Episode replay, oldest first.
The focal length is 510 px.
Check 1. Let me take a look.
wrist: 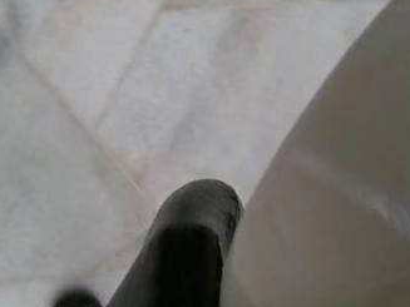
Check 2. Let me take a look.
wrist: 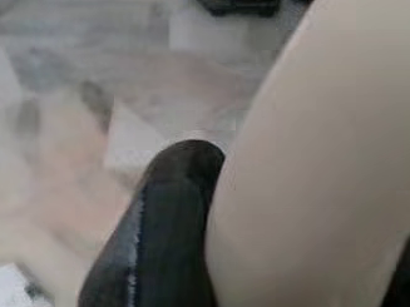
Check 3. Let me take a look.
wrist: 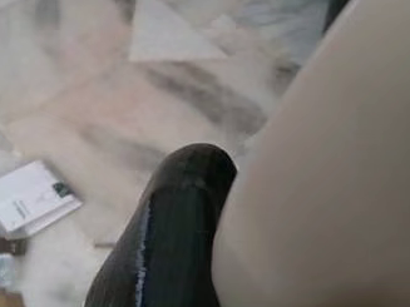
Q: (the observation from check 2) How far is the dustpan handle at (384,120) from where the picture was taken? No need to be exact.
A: 0.07 m
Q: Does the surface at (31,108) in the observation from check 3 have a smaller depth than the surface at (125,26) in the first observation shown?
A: no
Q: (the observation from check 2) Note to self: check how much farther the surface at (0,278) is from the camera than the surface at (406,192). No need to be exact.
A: 0.81 m
